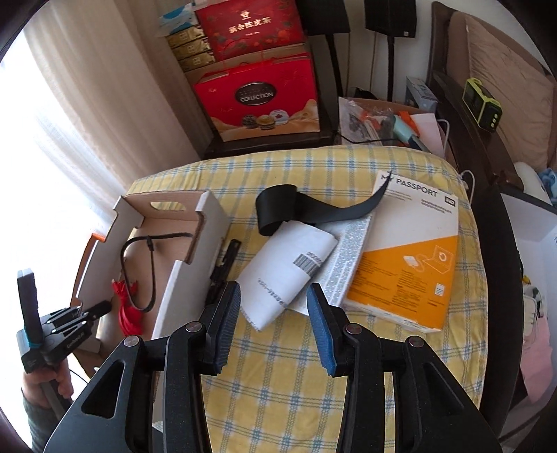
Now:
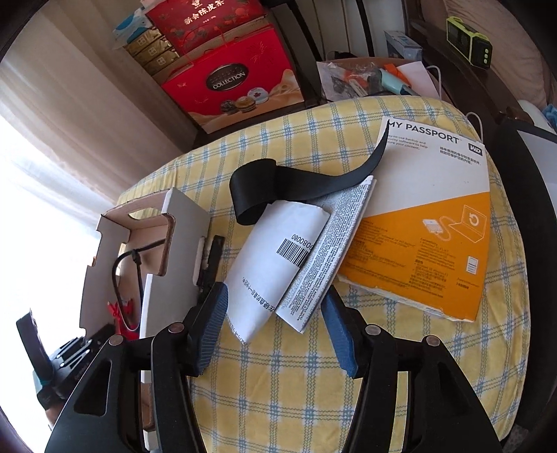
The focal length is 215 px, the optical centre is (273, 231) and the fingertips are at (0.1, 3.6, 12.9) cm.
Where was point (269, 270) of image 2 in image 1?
[286, 276]
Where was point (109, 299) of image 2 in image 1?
[113, 277]
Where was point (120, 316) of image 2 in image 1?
[126, 294]
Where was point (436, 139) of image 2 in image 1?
[419, 192]
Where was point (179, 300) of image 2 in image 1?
[195, 289]
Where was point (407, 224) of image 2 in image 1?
[392, 259]
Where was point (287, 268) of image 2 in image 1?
[301, 277]
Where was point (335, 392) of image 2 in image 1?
[319, 383]
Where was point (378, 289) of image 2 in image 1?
[368, 305]
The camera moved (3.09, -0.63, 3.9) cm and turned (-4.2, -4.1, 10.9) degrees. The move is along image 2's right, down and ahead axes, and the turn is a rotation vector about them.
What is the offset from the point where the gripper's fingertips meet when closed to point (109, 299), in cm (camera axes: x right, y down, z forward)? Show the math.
Same point in image 1: (113, 277)
Lens distortion: too large to triangulate
Depth ~ 23.3 cm
Right of the camera ~ -23.9 cm
Down from the camera ~ 9.8 cm
Offset = (right, down, depth) - fingertips = (-23.9, 9.8, 23.3) - (0.1, 3.6, 12.9) = (-24.0, 6.2, 10.4) cm
Would closing now pinch that exact spot? no
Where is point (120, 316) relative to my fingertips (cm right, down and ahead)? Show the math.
Same point in image 1: (126, 294)
Lens distortion: too large to triangulate
Depth ~ 20.1 cm
Right of the camera ~ -19.0 cm
Down from the camera ~ 10.5 cm
Offset = (right, down, depth) - fingertips = (-19.0, 10.5, 20.1) - (0.1, 3.6, 12.9) = (-19.1, 6.9, 7.2) cm
Would closing now pinch that exact spot? no
